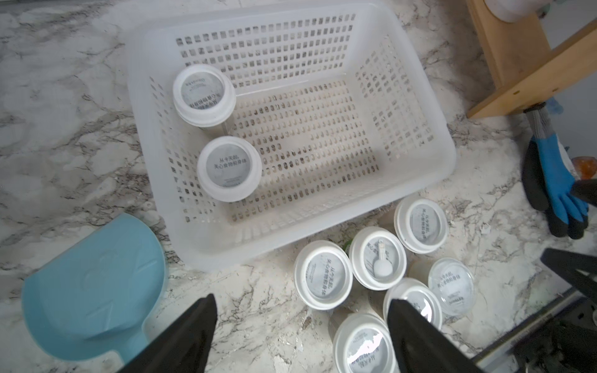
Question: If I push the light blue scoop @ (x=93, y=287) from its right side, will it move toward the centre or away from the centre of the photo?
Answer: away from the centre

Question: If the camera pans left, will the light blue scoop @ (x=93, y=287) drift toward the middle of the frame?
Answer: yes

